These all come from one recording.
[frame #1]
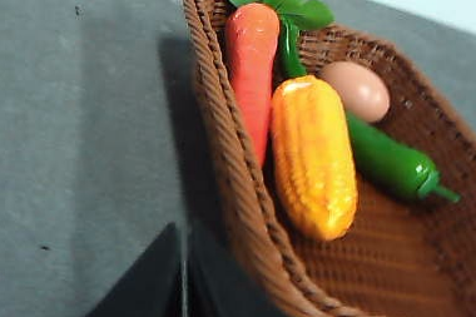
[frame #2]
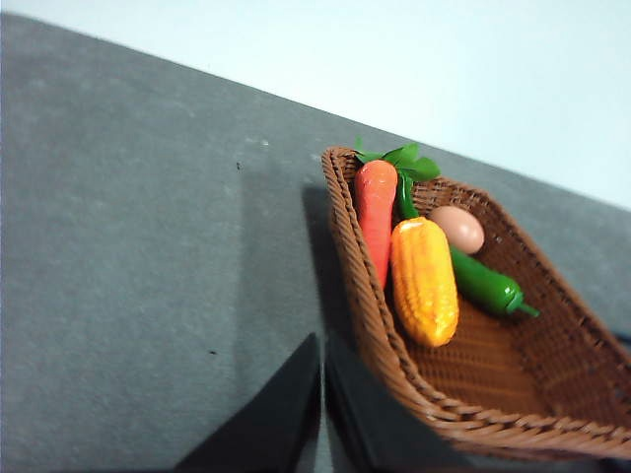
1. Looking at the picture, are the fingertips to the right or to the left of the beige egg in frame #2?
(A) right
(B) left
(B)
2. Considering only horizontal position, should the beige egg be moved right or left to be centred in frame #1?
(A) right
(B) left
(B)
